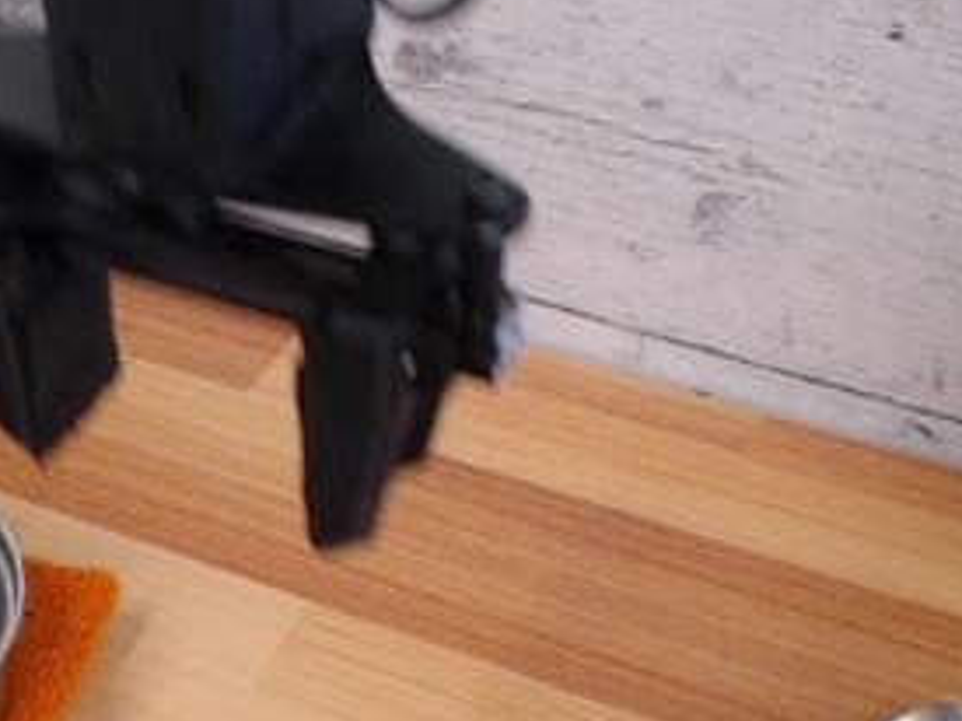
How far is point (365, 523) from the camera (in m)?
0.323
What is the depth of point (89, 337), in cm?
35.0
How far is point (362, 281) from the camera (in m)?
0.296
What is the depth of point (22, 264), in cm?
32.1
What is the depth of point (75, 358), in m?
0.348
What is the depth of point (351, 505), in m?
0.320
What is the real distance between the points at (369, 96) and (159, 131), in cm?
3.4
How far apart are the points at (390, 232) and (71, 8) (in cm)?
5.1
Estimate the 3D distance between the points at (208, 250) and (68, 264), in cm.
3.8
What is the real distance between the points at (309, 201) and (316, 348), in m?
0.021
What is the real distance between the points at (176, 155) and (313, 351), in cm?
3.3
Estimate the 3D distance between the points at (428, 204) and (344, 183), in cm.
1.2
